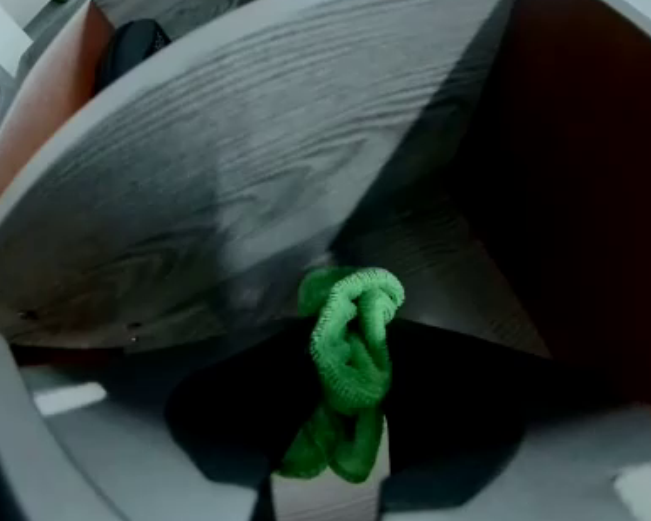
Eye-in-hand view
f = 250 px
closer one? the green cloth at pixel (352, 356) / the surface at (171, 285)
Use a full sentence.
Comparing how far the green cloth at pixel (352, 356) and the surface at (171, 285) are from the camera, the nearer is the green cloth at pixel (352, 356).
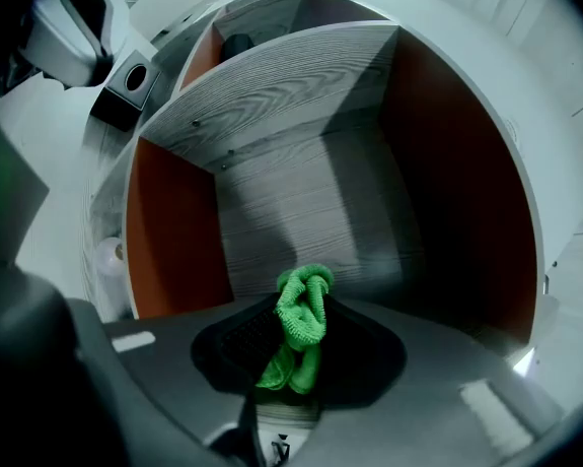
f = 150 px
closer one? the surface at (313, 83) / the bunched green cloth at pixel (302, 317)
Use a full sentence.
Comparing how far the surface at (313, 83) and the bunched green cloth at pixel (302, 317) are from the camera, the nearer is the bunched green cloth at pixel (302, 317).
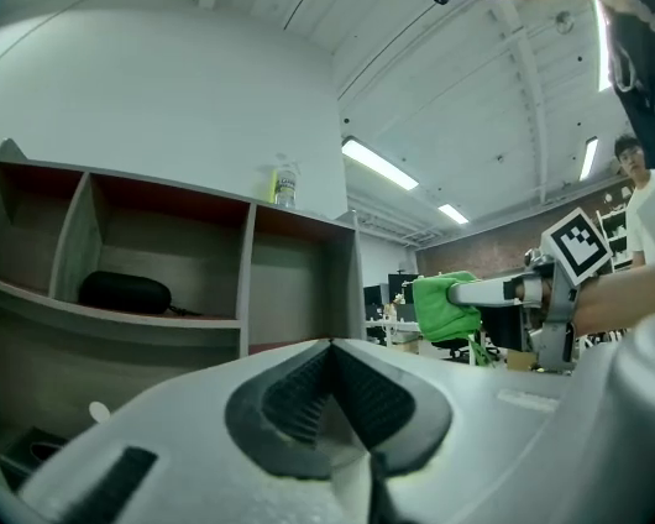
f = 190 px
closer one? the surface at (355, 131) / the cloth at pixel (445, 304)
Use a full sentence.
Comparing how far the surface at (355, 131) and the cloth at pixel (445, 304) are from the camera, the nearer is the cloth at pixel (445, 304).
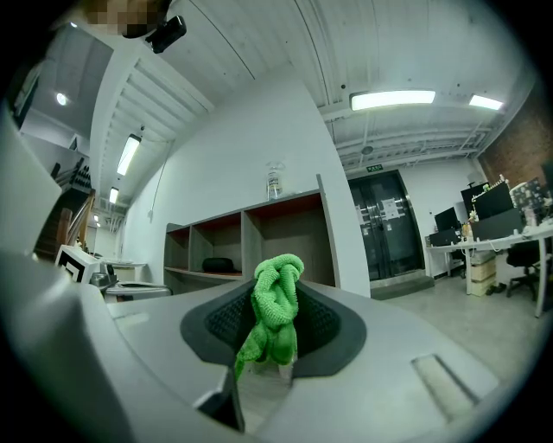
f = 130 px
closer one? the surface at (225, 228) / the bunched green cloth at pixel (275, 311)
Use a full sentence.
Comparing how far the surface at (225, 228) and the bunched green cloth at pixel (275, 311) are from the camera, the nearer is the bunched green cloth at pixel (275, 311).
